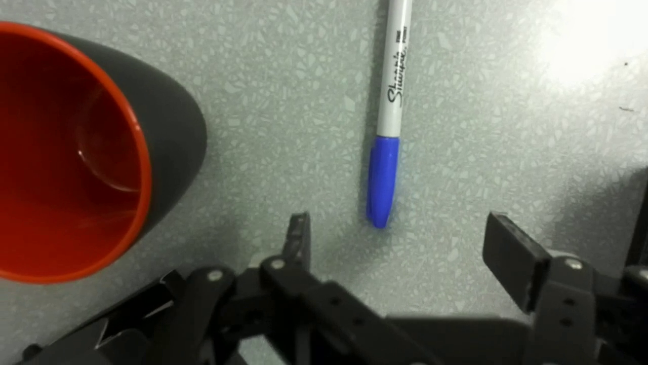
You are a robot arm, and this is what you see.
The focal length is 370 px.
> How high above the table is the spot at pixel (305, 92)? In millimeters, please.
0 millimeters
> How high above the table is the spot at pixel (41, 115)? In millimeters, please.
32 millimeters
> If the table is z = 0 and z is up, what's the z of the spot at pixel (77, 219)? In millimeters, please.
43 millimeters
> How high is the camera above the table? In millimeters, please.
203 millimeters
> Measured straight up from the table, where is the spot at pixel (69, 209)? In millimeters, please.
38 millimeters
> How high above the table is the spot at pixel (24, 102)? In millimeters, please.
42 millimeters
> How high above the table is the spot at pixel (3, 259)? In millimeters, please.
82 millimeters
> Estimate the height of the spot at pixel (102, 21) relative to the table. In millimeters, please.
0 millimeters
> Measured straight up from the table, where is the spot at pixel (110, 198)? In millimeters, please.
18 millimeters
